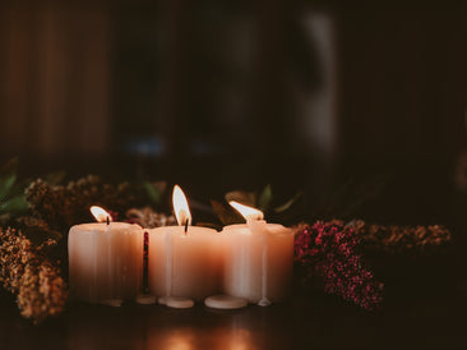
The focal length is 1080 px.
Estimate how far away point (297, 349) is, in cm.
64.0
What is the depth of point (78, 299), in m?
0.728
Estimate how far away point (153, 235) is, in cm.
72.3
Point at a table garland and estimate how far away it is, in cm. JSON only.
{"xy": [54, 206], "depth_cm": 78.0}
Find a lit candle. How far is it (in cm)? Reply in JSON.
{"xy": [183, 257], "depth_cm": 71.8}
